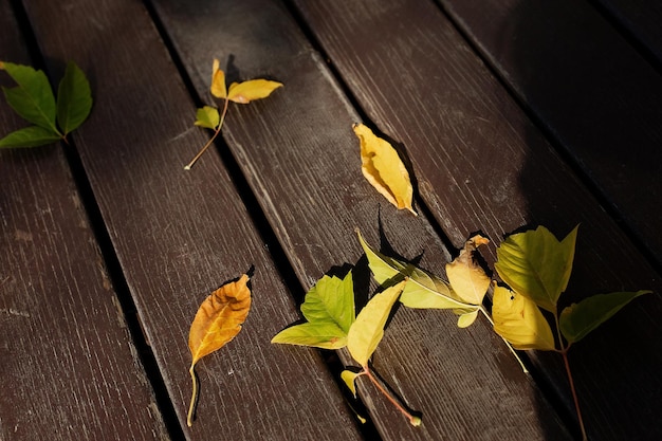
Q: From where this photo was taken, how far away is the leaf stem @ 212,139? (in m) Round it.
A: 0.62
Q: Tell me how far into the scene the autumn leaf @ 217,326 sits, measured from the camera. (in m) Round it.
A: 0.56
